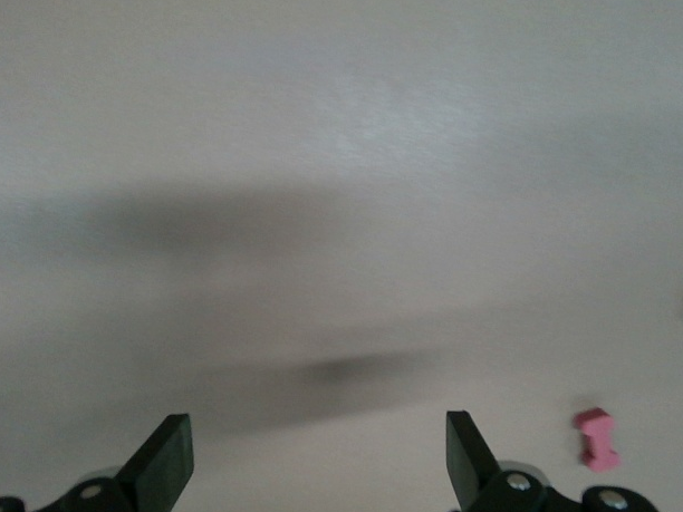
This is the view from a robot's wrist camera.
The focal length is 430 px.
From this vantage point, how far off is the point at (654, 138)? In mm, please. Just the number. 203
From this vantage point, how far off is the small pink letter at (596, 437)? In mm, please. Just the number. 224
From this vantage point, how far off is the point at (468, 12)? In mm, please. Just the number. 186
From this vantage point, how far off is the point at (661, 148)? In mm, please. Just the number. 204
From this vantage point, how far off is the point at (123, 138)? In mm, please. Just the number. 183
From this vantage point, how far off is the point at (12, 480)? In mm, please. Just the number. 205
